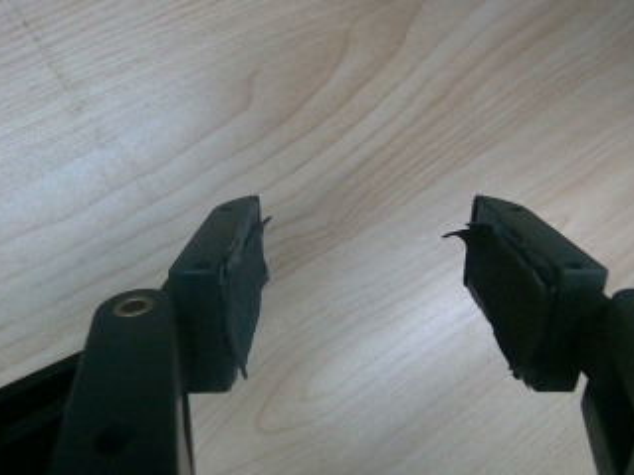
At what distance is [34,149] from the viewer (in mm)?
172

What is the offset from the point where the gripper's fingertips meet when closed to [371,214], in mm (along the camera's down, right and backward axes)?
(-12, 10, -80)

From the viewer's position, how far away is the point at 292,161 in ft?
0.618

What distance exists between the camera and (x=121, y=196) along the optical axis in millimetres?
175

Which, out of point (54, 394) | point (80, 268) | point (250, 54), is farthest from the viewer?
point (250, 54)

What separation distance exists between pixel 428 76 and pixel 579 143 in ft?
0.284

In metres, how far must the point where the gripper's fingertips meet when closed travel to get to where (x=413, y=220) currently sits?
0.088

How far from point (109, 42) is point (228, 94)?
5.2 cm

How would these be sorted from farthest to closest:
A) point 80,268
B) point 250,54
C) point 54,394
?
point 250,54, point 80,268, point 54,394

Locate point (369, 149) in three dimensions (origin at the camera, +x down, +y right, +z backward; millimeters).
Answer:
(-40, 24, -195)

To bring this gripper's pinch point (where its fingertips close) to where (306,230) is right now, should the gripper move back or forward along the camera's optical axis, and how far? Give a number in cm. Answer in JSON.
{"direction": "forward", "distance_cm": 7.4}

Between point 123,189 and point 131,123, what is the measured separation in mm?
28

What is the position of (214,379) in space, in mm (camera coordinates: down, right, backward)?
(27, -19, -83)

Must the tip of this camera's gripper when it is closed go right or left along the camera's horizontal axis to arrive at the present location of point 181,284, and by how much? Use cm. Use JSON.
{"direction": "left", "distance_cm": 3.9}

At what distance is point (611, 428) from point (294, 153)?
15.1 centimetres

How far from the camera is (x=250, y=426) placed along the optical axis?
0.563ft

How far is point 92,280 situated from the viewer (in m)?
0.169

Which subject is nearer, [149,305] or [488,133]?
[149,305]

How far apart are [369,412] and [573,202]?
14.3 centimetres

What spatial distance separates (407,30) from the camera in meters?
0.206

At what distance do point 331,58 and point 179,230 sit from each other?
104mm

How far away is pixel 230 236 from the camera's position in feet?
0.295

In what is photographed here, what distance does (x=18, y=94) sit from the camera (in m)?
0.174

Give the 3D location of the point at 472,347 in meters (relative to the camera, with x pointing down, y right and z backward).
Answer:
(0.050, 0.070, -0.191)

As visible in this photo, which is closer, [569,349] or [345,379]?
[569,349]

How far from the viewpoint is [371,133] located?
0.196 meters

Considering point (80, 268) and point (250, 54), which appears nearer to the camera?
point (80, 268)
